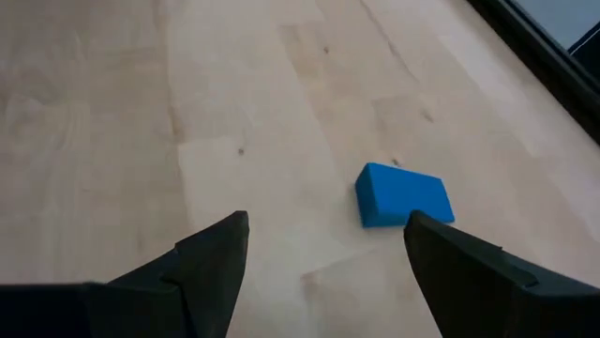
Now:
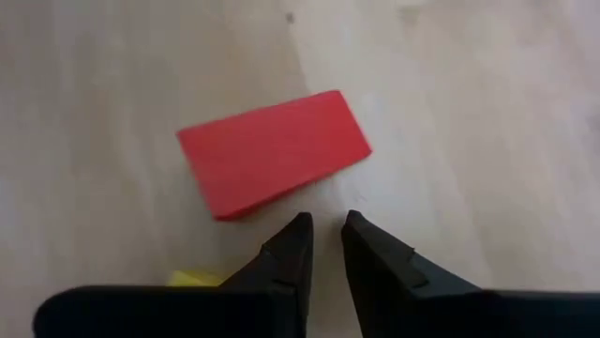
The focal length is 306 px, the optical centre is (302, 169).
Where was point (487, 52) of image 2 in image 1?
[367, 316]
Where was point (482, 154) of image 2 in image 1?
out of view
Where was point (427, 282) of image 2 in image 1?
on the gripper
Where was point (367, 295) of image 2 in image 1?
on the gripper
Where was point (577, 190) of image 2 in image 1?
out of view
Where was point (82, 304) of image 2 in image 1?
on the gripper
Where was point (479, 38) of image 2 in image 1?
[359, 303]
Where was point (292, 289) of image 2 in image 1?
on the gripper
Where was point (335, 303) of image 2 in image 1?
out of view
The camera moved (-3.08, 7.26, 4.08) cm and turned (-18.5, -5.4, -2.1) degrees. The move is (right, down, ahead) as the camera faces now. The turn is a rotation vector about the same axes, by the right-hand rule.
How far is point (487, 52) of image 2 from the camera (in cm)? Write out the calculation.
Same point in image 1: (367, 316)
Lens distortion: small
Without the rotation = (367, 316) rotated by (18.5, 5.4, 2.1) degrees = (387, 212)
Shift in y = 212 - 52 = 160 px
Pixels from centre = 212 - 169 = 43 px
Depth = (focal length * move down - pixels from centre * move ahead) / shift = (306 * 7.26 - 43 * 4.08) / 160 = (2221.56 - 175.44) / 160 = 2046.12 / 160 = 12.8 cm
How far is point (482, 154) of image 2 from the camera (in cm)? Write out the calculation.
Same point in image 1: out of view, so can't triangulate
Depth ≈ 11.7 cm
